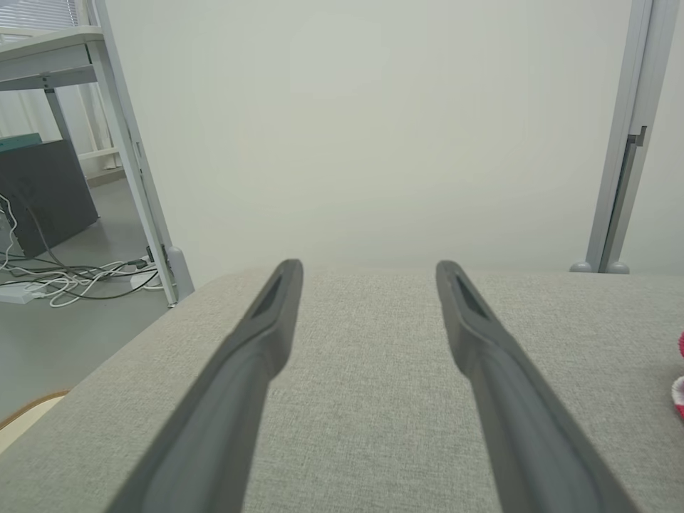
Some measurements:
Given the spot at pixel (1, 184) and the spot at pixel (417, 95), return the one farther from the camera.
=> The spot at pixel (1, 184) is farther.
Say whether the spot at pixel (553, 79) is located less than 300 mm from the camera that shot this. Return a boolean.
=> False
Need depth of the spot at pixel (397, 214) from the camera. Use mm.
=> The spot at pixel (397, 214) sits about 738 mm away.
Which one is closer to the lens, the spot at pixel (488, 154) or the spot at pixel (492, 31), in this image?
=> Looks like the spot at pixel (492, 31).
How long would a straight line from the spot at pixel (417, 95) to the spot at pixel (397, 214) be (mm)?
=> Roughly 238 mm in a straight line.
the depth at the spot at pixel (615, 216) (mm)?
=> It's 620 mm away.
What distance separates the spot at pixel (492, 31) from the spot at pixel (553, 79) (mm)?
=> ~133 mm
How far do you reckon the spot at pixel (1, 184) is from the spot at pixel (488, 154) (mm)?
=> Just about 1903 mm.
